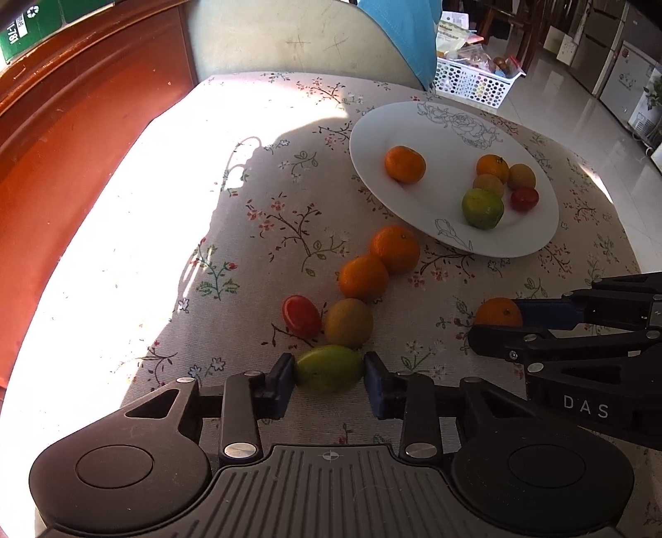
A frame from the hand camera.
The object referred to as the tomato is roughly 2.7cm long.
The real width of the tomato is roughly 1.9cm.
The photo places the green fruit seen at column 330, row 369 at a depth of 13.4cm.
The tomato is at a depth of 17.0cm.
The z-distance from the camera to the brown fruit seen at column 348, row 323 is 16.2cm.
